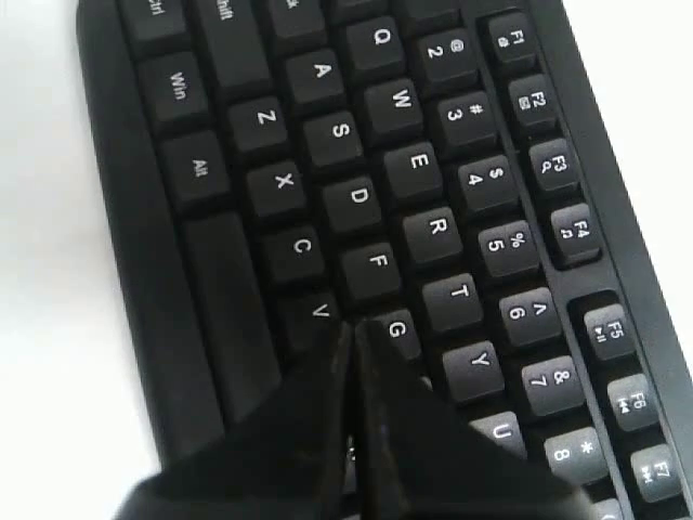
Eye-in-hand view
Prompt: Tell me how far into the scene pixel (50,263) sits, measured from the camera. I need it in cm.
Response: It's roughly 15.8cm from the lens.

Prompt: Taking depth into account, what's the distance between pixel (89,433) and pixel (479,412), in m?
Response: They're about 0.109m apart.

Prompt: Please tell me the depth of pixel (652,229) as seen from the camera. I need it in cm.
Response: 16.7cm.

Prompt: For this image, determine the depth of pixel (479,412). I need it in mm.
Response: The camera is 141mm from pixel (479,412).

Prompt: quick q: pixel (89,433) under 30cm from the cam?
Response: Yes

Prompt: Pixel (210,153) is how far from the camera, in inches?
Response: Looks like 5.8in.

